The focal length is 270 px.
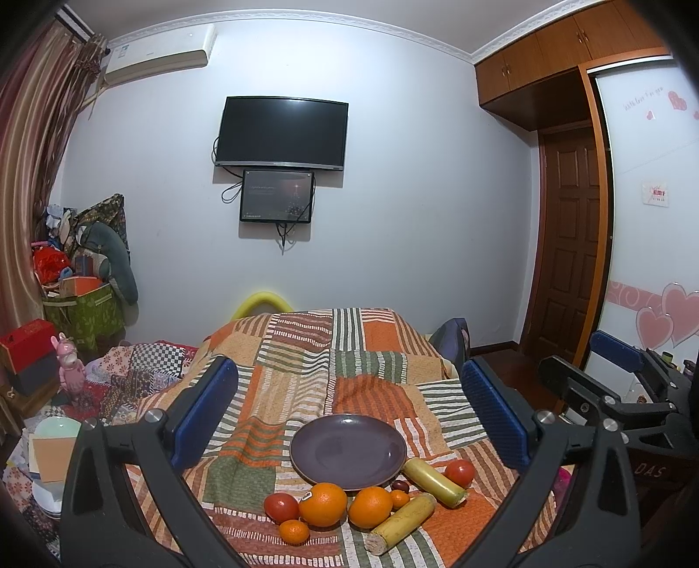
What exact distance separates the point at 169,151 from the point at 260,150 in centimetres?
59.4

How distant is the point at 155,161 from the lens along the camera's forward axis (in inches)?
45.83

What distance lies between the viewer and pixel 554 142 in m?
1.543

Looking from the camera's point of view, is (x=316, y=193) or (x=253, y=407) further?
(x=316, y=193)

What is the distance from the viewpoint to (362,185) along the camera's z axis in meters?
1.516

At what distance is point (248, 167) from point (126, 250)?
901mm

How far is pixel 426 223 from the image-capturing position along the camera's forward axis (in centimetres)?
166.5

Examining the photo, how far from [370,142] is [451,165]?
0.592m

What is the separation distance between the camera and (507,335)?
210.4 cm

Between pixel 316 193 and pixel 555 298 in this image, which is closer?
pixel 316 193

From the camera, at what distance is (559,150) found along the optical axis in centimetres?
151.4

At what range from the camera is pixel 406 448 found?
0.376 m

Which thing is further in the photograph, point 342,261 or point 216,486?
point 342,261

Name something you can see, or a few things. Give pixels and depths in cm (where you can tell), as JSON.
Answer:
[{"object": "TV", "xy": [282, 133], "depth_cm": 127.6}, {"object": "pink figurine", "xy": [70, 372]}, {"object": "small dark fruit", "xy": [399, 485], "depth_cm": 29.8}, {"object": "empty purple plate", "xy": [348, 450], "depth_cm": 39.0}, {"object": "patchwork cloth", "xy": [306, 350], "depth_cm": 72.0}, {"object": "door", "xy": [568, 245], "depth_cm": 156.2}]

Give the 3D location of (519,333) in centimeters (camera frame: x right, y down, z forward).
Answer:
(153.1, 46.7, 206.0)

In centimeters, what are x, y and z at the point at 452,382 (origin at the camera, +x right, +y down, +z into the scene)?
(25.8, 25.5, 61.2)

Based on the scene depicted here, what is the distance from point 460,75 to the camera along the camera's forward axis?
4.902ft

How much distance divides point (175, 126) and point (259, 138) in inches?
23.10
